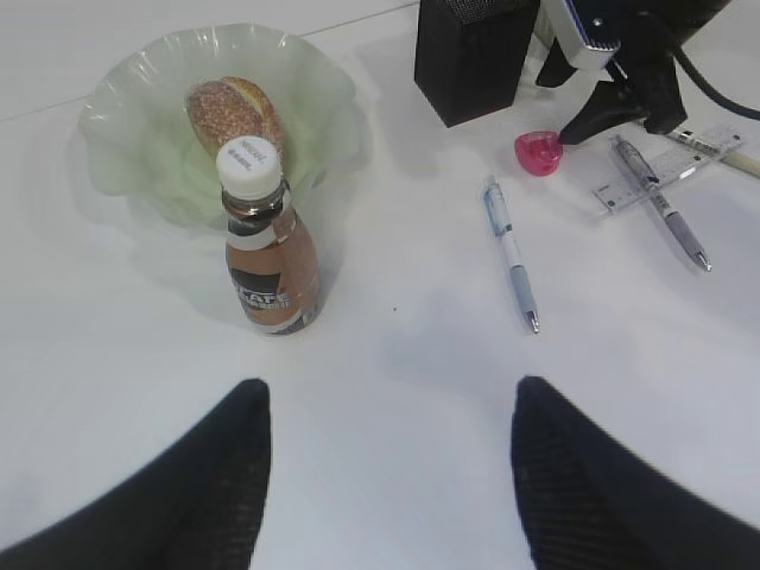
| grip width for the bottle | 0.046 m. |
| further back: the wavy green plate or the bottle | The wavy green plate. |
| the pink sharpener_width | 0.038 m. |
